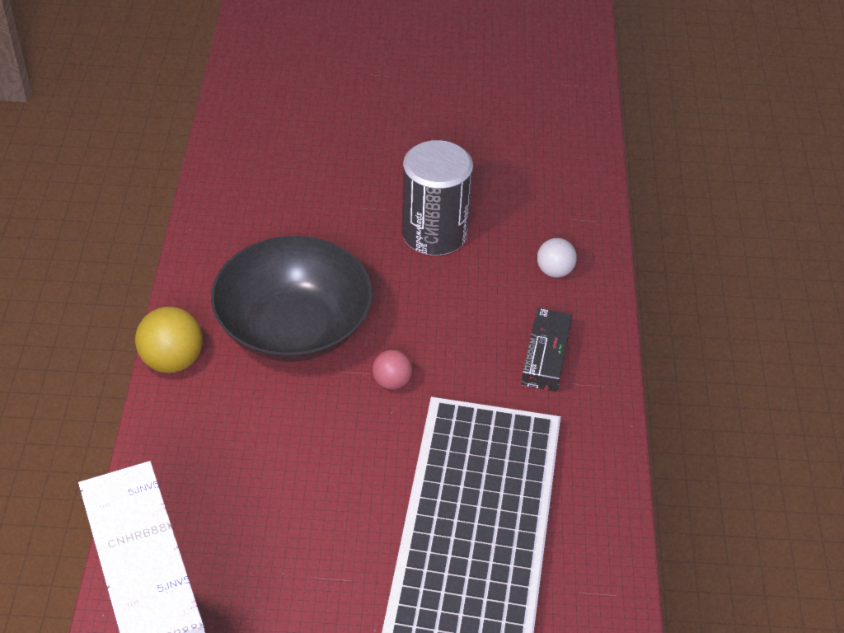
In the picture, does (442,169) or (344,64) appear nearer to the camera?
(442,169)

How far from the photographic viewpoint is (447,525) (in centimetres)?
123.1

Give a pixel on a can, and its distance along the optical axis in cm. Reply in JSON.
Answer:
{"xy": [436, 197], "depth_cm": 140.9}

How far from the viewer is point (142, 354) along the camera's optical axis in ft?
4.354

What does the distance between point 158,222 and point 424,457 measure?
122.5 cm

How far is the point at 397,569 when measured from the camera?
1.203 m

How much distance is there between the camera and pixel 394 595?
1.185m

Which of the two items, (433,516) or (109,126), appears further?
(109,126)

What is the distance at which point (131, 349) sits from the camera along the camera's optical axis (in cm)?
218.1

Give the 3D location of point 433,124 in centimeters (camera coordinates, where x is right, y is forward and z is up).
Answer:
(1.4, 162.6, 23.4)

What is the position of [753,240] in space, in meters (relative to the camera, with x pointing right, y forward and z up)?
(0.592, 2.388, 0.136)

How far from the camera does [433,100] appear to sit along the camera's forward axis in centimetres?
165.5

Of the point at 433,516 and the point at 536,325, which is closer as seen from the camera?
the point at 433,516

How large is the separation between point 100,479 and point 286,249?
0.449 m

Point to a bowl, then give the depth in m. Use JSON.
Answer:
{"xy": [291, 297], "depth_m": 1.427}

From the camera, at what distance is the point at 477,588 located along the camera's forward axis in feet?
3.899

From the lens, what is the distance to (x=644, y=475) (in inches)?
50.95

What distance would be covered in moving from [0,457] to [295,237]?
85.2 cm

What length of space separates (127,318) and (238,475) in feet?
3.303
